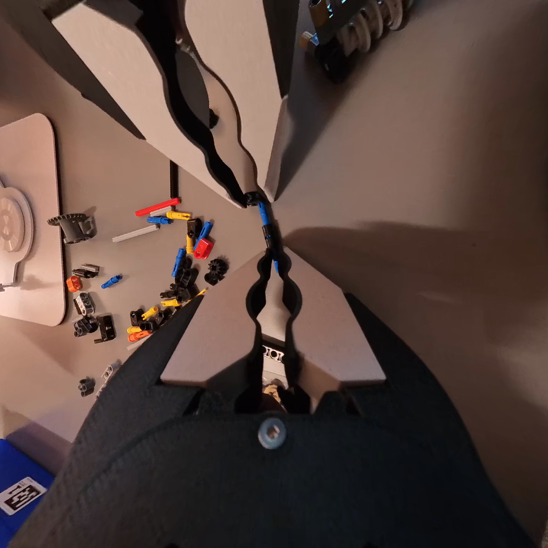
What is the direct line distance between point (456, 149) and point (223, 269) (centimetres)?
Roughly 15.1 cm in a straight line.
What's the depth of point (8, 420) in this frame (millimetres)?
Maybe 322 mm.
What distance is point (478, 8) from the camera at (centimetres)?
10.8 cm.
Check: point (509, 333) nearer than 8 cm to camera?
No
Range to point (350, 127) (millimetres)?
133 mm or so.
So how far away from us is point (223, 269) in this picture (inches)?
It's roughly 6.6 in from the lens.
